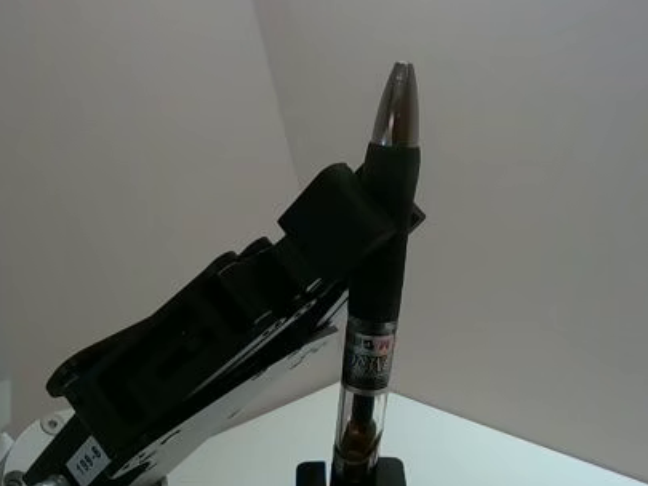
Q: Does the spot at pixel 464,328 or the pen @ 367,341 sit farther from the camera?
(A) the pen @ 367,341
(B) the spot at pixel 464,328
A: (B) the spot at pixel 464,328
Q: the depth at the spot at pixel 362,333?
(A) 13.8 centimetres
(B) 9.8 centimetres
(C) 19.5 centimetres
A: (A) 13.8 centimetres
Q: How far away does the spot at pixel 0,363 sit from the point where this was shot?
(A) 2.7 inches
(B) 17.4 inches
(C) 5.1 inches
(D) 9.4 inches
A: (D) 9.4 inches
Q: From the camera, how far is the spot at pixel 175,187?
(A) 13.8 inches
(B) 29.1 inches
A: (B) 29.1 inches
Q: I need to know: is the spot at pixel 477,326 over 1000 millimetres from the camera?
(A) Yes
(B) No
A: (B) No
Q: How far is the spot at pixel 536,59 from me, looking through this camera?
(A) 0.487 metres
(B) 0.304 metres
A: (A) 0.487 metres
